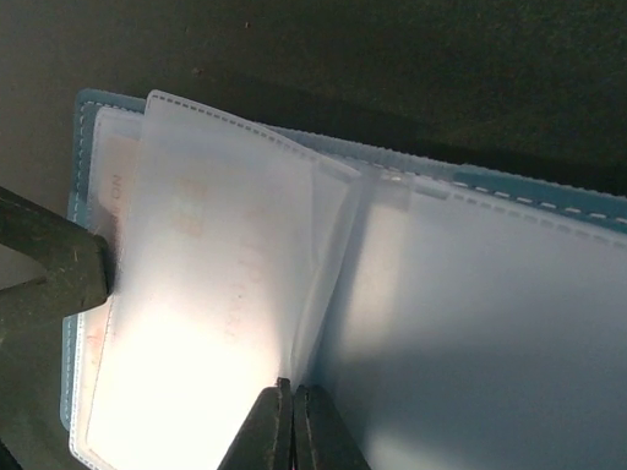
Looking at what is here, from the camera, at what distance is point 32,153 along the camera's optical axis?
152 millimetres

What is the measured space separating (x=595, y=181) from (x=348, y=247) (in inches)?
1.44

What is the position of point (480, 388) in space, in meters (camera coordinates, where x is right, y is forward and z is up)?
(0.025, 0.073, -0.023)

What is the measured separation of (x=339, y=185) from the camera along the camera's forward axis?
0.078m

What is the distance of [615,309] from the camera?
0.209ft

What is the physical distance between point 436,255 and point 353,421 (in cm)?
3.5

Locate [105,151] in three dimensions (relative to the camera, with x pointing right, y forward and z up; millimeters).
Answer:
(-50, 112, 20)

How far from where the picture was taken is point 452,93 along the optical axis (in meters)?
0.079

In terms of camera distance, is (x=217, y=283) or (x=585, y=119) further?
(x=217, y=283)

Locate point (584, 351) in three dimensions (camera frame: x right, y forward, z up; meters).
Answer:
(0.036, 0.066, -0.016)

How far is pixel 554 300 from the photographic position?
6.7 cm

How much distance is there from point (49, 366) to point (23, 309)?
6.0 centimetres

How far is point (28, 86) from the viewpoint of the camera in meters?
0.150

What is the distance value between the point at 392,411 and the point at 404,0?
0.227 feet

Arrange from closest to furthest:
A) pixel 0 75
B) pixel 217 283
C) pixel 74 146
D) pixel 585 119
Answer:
1. pixel 585 119
2. pixel 217 283
3. pixel 74 146
4. pixel 0 75

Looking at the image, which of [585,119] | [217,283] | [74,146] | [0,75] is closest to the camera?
[585,119]

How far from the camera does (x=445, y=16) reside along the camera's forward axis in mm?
79

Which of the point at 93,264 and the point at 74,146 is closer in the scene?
the point at 93,264

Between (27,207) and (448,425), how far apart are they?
0.317 feet

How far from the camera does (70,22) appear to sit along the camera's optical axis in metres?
0.135

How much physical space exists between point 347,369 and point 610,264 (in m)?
0.043

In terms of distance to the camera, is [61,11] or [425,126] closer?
[425,126]

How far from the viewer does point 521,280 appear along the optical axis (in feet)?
0.226
